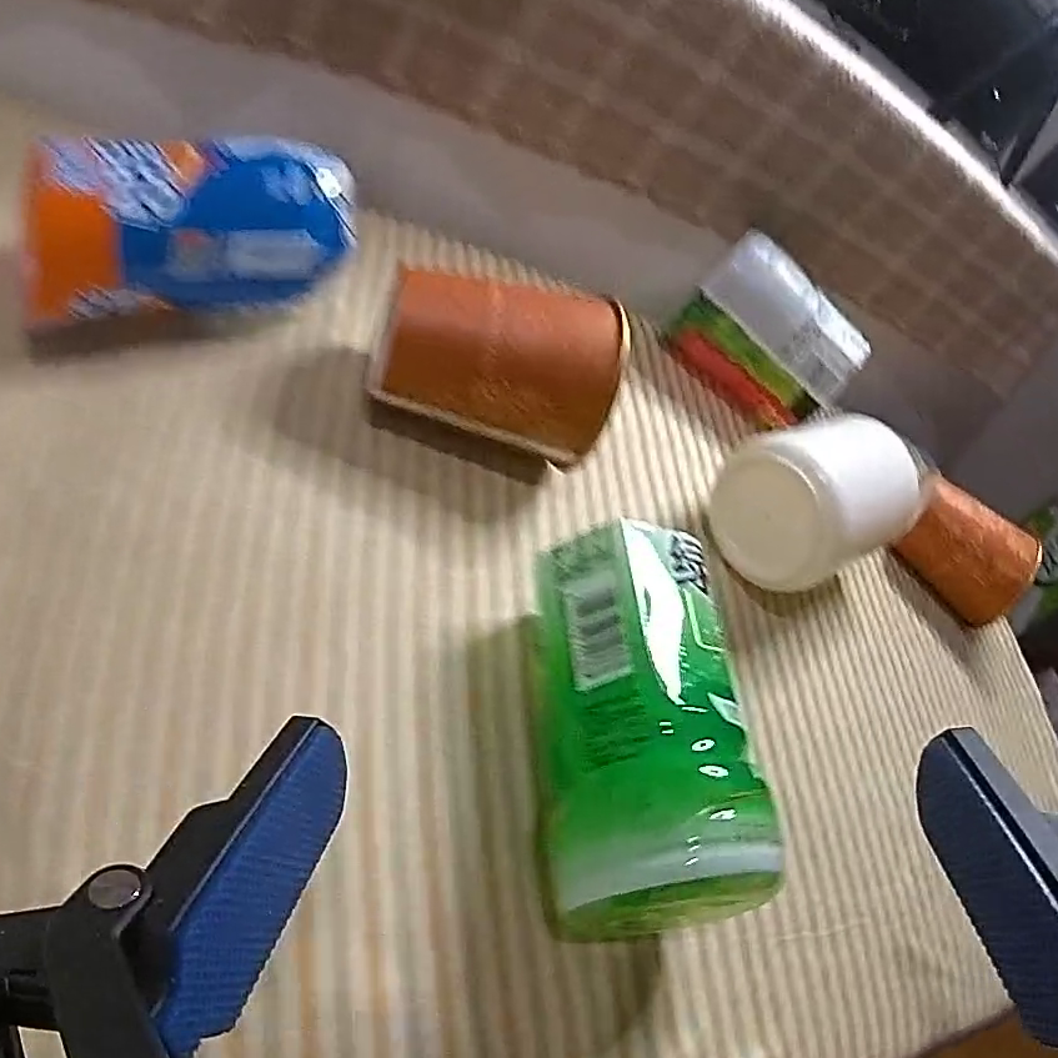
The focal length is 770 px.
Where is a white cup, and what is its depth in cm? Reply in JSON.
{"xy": [818, 495], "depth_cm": 32.0}
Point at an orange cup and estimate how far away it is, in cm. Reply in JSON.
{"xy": [520, 365], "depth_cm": 27.1}
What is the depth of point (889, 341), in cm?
55.1
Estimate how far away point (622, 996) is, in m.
0.206
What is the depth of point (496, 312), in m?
0.268
